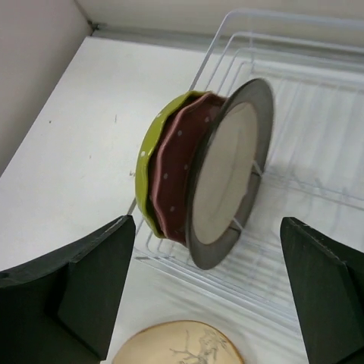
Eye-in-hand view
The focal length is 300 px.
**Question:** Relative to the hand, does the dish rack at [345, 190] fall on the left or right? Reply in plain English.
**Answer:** That's right.

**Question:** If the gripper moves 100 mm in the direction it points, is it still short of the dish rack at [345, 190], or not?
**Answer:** yes

